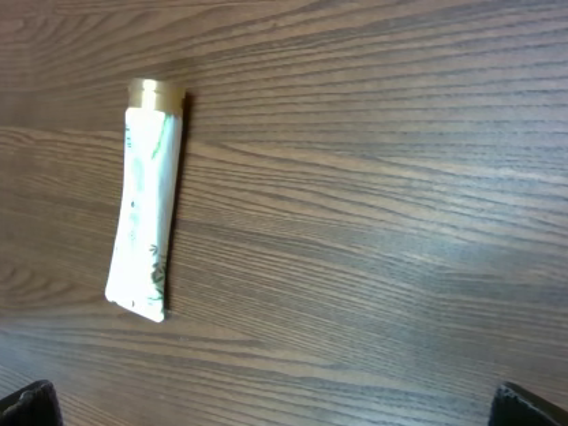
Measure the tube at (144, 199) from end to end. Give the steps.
True size ≈ 21.2 cm
Endpoints: (134, 312), (155, 81)
Size in the image = √((155 − 134)² + (312 − 81)²) = 232 px
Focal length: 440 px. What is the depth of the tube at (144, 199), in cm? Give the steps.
Distance from the camera = focal length × true size / size in the image = 440 × 21.2 / 232 = 40.2 cm
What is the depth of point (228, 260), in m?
0.392
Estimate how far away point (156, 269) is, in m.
0.396
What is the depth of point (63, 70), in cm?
47.7
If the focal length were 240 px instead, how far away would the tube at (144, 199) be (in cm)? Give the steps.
Distance from the camera = focal length × true size / size in the image = 240 × 21.2 / 232 = 21.9 cm
